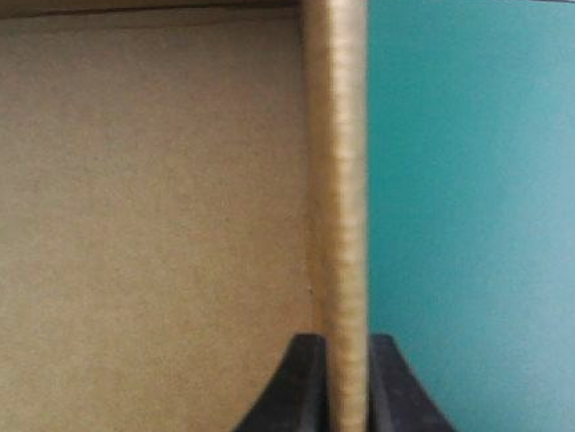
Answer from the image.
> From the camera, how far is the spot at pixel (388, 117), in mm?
~490mm
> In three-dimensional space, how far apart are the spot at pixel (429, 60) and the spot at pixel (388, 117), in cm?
~5.7cm
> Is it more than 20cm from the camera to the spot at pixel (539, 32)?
yep
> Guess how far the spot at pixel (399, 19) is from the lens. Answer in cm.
~52.9cm
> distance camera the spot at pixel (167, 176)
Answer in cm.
~20.8cm
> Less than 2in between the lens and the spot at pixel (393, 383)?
nope
